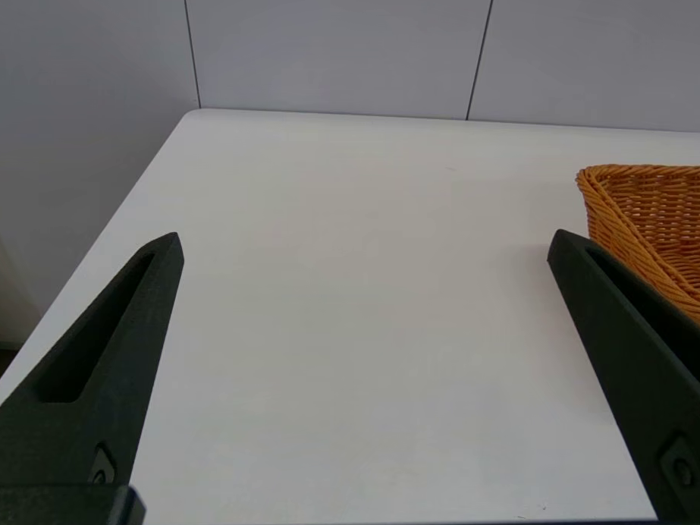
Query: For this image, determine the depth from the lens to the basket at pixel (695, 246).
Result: 0.485 m
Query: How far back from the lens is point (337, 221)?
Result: 0.512 m
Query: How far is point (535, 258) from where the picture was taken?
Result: 0.488 m
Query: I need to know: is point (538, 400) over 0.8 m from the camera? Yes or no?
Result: No
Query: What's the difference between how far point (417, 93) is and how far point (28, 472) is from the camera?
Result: 0.653 m
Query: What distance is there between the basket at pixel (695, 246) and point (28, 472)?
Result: 0.570 m
